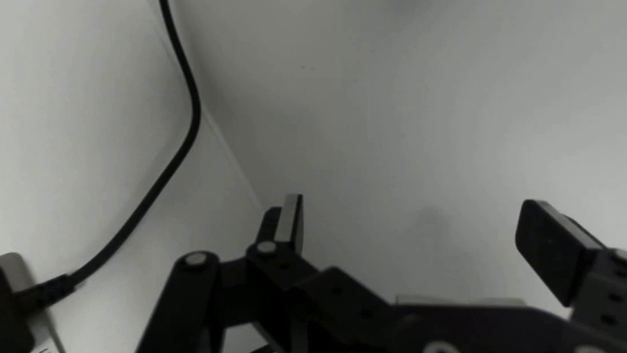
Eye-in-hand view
Operator: Tell me how much more distant the spot at column 44, row 41 is than the spot at column 16, row 315. Tell me briefly.
Robot: About 4.0 in further away.
Operator: Could you estimate how far the spot at column 39, row 197 is from the camera? Tell me briefly.
Robot: The camera is 9.8 in from the spot at column 39, row 197.
Operator: Okay, the spot at column 147, row 235 versus the spot at column 504, row 73: which one's closer to the camera? Tell me briefly.
Robot: The spot at column 504, row 73 is in front.
Operator: I want to know how far the spot at column 181, row 336 is from the camera. Tell me briefly.
Robot: Its depth is about 3.3 in.
Operator: what is distance of the spot at column 615, row 23 to the camera
Tell me briefly.
Robot: Close to 7.6 in.
Operator: What is the distance between the spot at column 39, row 197 and the spot at column 615, row 23, measured point to point? Tell me briefly.
Robot: approx 13.4 in
